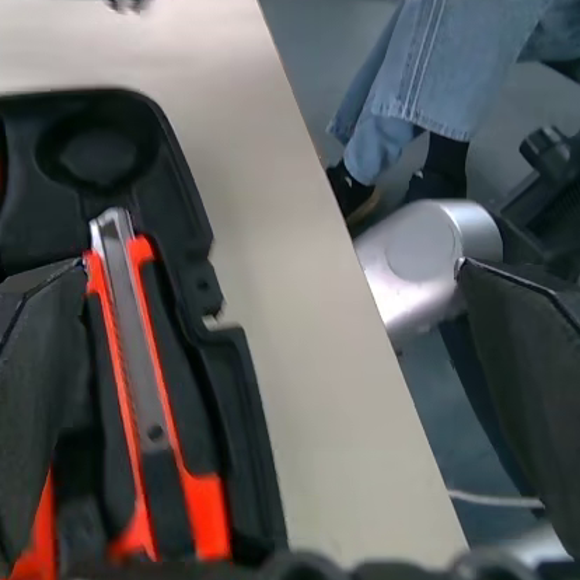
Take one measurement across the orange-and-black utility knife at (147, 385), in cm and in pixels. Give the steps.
Real span ≈ 3.3 cm
Edge pixels: (98, 390), (195, 381)
Span in the image = sqrt((195 - 98)^2 + (390 - 381)^2) = 97 px
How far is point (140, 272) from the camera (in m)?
0.213
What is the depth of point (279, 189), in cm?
27.5
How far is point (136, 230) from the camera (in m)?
0.229
